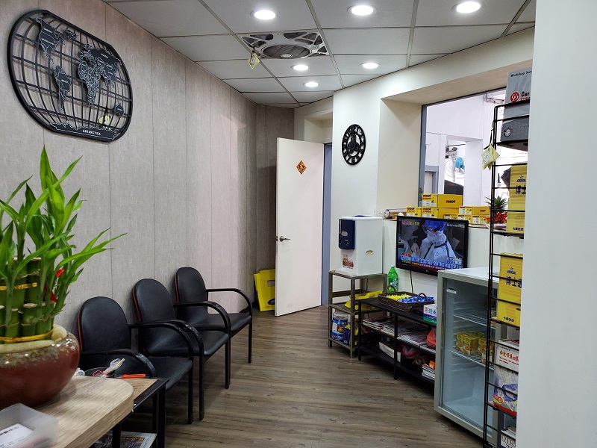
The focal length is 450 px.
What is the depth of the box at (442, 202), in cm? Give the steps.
Edge pixels: (422, 200), (462, 201)
True size ≈ 36.8 cm
Size in pixels = √((462 − 422)² + (201 − 200)²) = 40 px
Distance from the camera = focal length × true size ÷ size in pixels = 450 × 36.8 ÷ 40 = 414.0 cm
